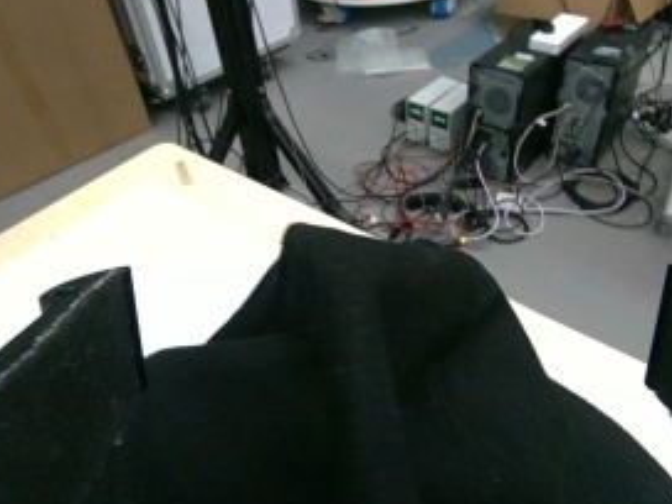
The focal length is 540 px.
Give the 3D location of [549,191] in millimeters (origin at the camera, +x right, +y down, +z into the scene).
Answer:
(649, -184, 1634)

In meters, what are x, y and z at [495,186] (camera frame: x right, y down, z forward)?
(0.495, -0.203, 1.675)

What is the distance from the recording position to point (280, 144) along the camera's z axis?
63.08 inches

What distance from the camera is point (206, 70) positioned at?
2131 millimetres

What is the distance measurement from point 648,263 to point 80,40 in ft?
6.250

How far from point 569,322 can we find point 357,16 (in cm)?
218.5

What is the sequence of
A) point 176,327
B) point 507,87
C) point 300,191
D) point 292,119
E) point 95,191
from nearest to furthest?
point 176,327 < point 95,191 < point 507,87 < point 300,191 < point 292,119

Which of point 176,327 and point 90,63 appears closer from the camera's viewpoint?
point 176,327

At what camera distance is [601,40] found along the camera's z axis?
1589mm

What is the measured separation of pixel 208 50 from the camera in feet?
6.812

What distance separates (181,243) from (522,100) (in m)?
1.204

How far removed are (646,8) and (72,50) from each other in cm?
219.1

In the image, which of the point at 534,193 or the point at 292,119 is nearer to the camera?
the point at 534,193

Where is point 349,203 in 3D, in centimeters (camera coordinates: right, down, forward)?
(4.3, -15.2, 171.2)

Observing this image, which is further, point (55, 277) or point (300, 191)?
point (300, 191)

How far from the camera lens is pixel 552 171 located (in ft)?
5.566

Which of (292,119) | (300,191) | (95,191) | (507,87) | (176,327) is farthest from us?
(292,119)

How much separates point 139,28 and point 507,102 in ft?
4.310

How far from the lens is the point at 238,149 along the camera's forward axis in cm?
167.3

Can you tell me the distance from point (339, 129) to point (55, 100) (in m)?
1.015

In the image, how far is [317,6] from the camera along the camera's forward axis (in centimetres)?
291.1

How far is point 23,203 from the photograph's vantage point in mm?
1882

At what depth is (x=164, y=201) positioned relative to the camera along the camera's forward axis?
0.653 m
